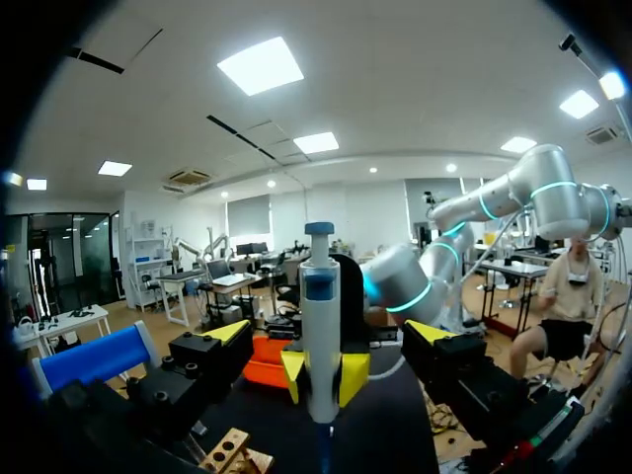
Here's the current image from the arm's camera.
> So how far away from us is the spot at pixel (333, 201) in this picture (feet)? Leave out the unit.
17.5
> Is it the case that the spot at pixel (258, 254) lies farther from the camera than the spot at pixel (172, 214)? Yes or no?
Yes
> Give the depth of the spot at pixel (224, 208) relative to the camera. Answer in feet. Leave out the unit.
19.9
